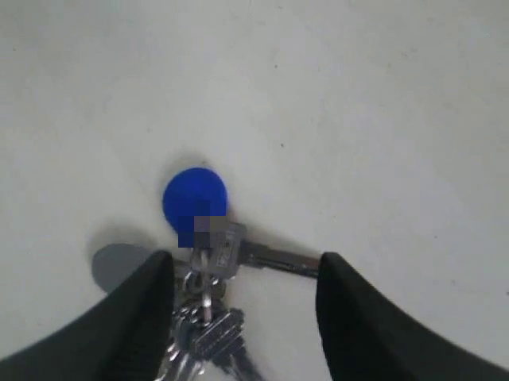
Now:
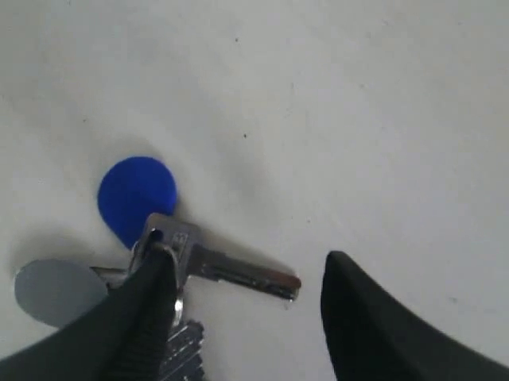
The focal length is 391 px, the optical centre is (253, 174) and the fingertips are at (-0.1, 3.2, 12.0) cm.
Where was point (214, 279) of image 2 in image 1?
[259, 267]
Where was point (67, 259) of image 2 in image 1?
[134, 244]
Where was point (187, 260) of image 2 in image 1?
[237, 253]
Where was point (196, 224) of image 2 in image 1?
[243, 223]
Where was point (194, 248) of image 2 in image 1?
[242, 243]
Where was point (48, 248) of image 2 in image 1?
[119, 235]
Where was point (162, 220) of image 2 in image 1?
[214, 222]
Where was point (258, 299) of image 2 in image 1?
[296, 282]
